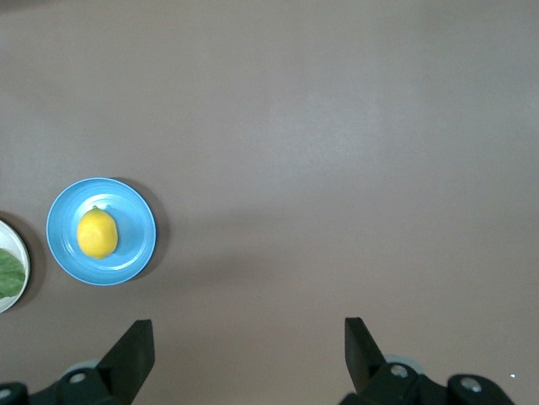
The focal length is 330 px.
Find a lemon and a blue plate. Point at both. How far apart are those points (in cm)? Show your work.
Lemon: at (96, 229), depth ≈ 54.9 cm
Blue plate: at (109, 194), depth ≈ 59.5 cm
Offset in the image plane ≈ 6.1 cm
Depth offset = 59.5 - 54.9 = 4.6 cm
Total distance = √(offset in the image plane² + depth offset²) = √(6.1² + 4.6²) = 7.6 cm
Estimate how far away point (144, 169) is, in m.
0.600
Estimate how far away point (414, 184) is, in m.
0.603
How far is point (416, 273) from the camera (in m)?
0.620
